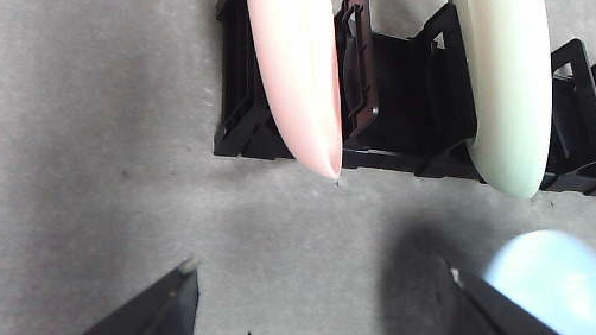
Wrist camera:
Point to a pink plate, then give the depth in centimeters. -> (292, 2), 23 cm
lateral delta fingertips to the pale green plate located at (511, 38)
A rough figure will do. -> Right: 10 cm
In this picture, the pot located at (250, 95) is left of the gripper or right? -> Not in view
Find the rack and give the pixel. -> (405, 98)
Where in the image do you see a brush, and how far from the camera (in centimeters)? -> No brush in view
